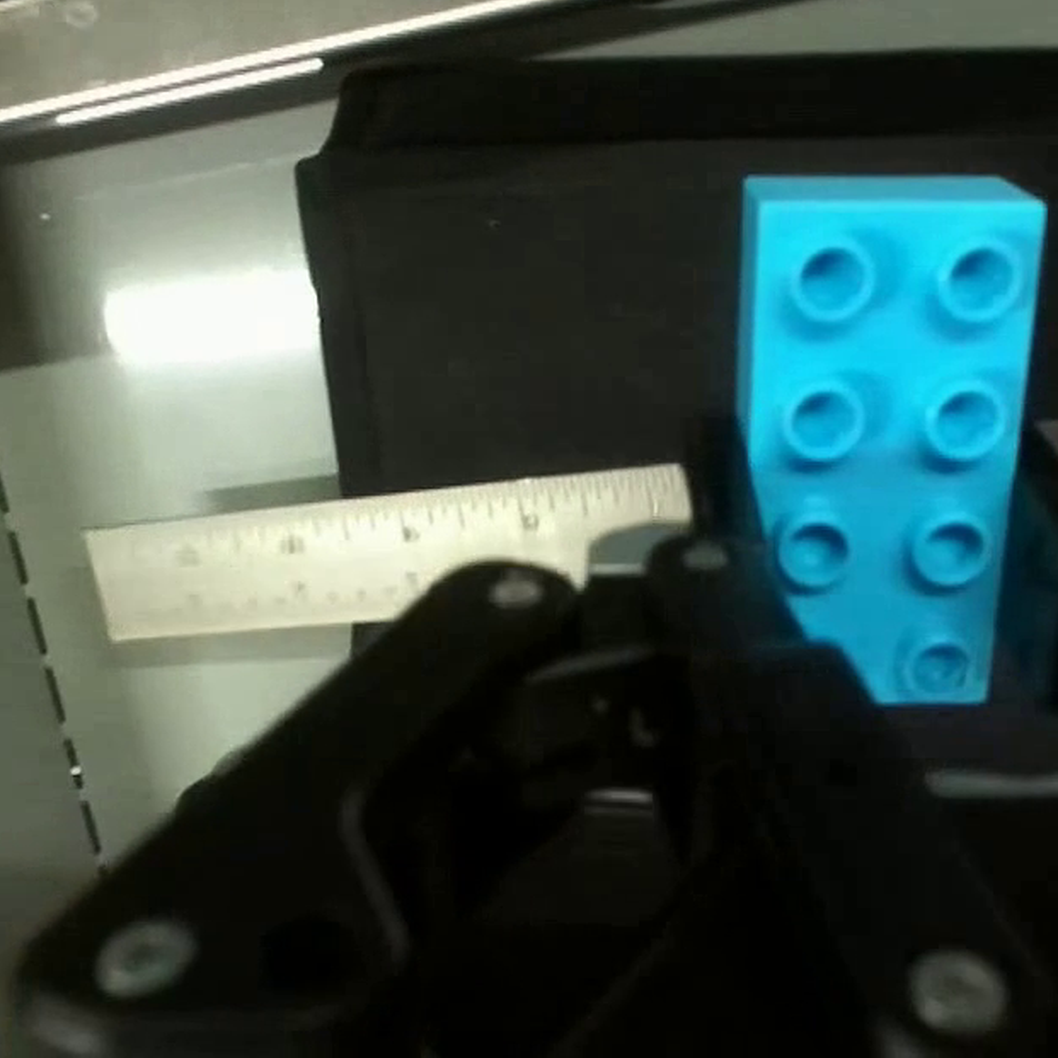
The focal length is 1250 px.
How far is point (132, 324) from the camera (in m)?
0.297
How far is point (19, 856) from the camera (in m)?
0.304
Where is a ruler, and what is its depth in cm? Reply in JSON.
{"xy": [384, 551], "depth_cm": 24.3}
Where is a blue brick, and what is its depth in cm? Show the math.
Position in the image: (886, 385)
Edges: (743, 433), (1017, 444)
Size in the image = √((1017 − 743)² + (444 − 433)²) = 274 px
True size ≈ 3.5 cm
Depth = focal length × true size ÷ size in the image = 1250 × 3.5 ÷ 274 = 16.0 cm
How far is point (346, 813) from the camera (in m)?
0.088
